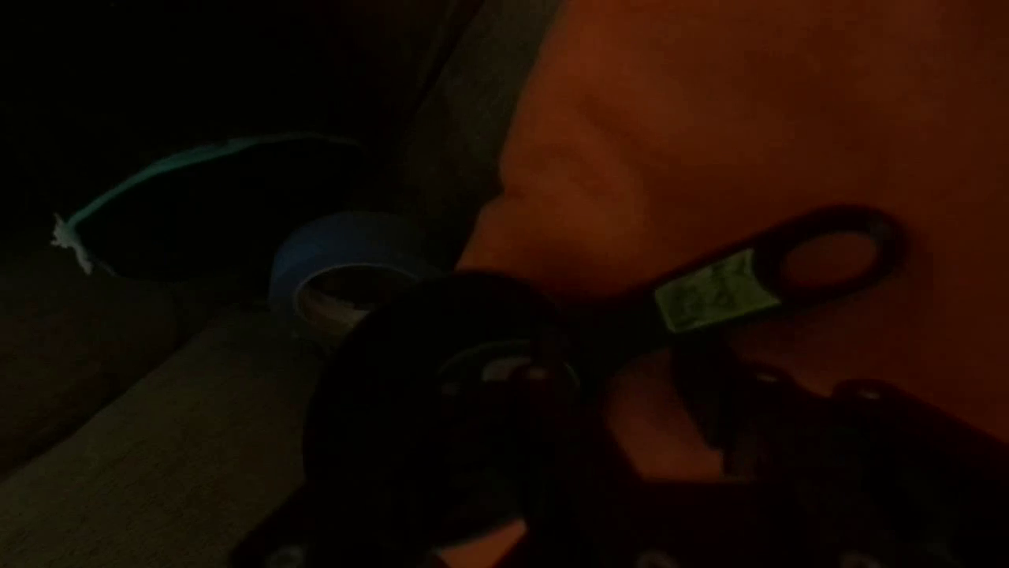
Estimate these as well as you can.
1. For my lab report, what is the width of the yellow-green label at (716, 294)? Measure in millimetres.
14 millimeters
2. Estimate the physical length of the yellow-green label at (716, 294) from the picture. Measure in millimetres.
25 millimeters
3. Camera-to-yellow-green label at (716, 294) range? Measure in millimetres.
148 millimeters
